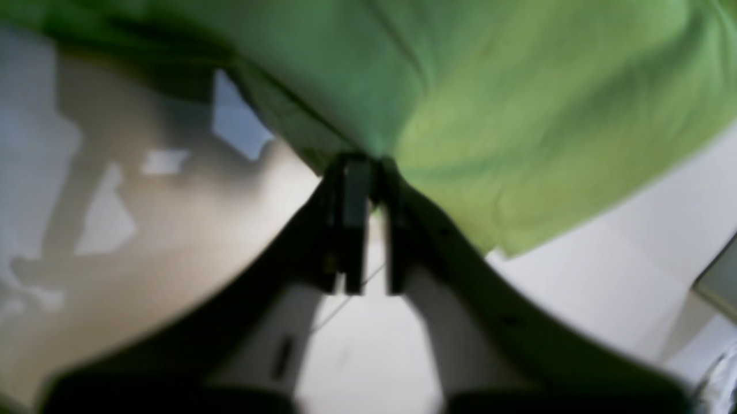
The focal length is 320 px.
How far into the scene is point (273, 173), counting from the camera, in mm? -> 127
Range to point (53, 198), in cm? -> 10.7
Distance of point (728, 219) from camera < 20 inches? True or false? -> true
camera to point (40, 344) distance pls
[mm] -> 131
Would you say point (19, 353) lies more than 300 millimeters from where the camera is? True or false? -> false
